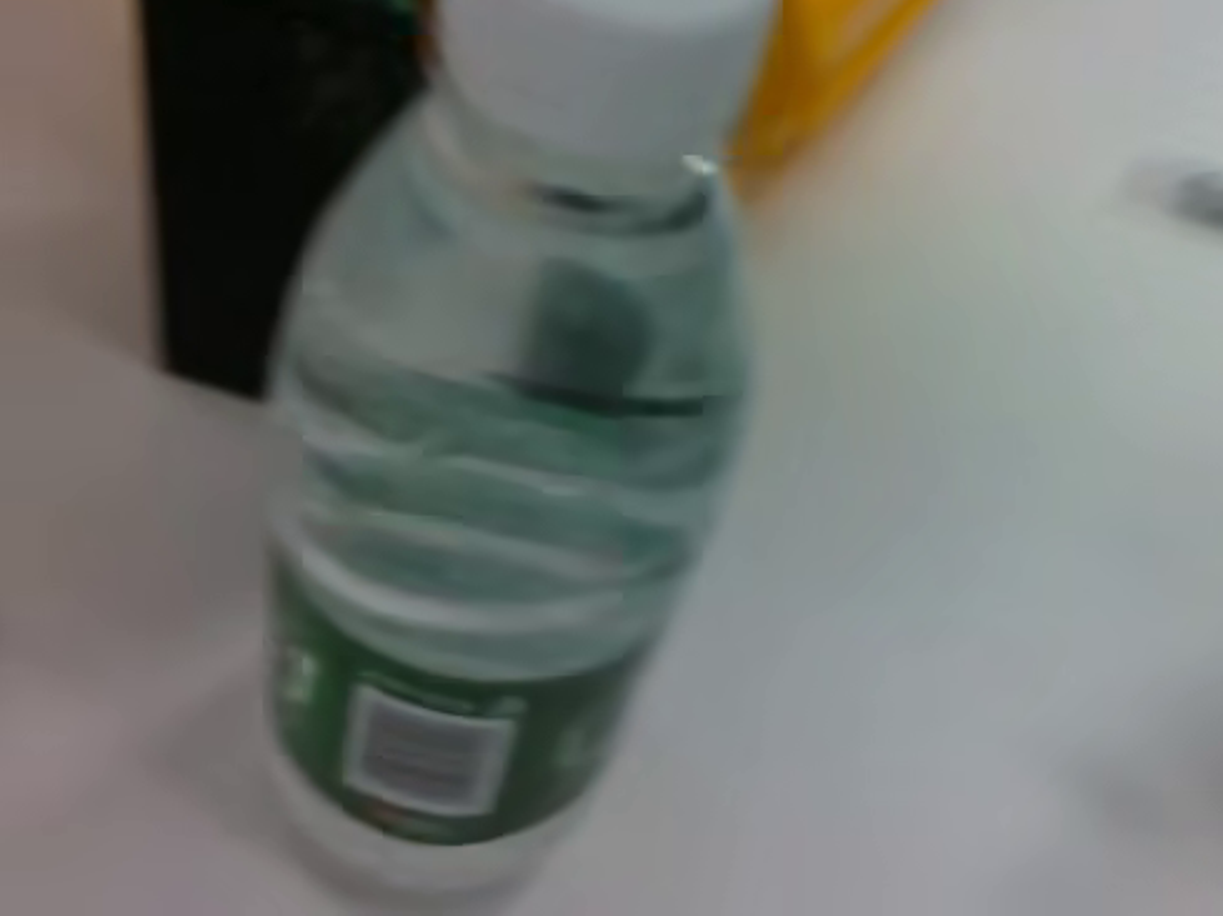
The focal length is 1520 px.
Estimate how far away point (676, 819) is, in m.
0.280
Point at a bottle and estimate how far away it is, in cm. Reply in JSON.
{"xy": [513, 351], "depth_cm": 16.8}
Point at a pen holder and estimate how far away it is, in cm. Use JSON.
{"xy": [278, 71], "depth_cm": 24.3}
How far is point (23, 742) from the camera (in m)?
0.258
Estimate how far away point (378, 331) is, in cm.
17.1
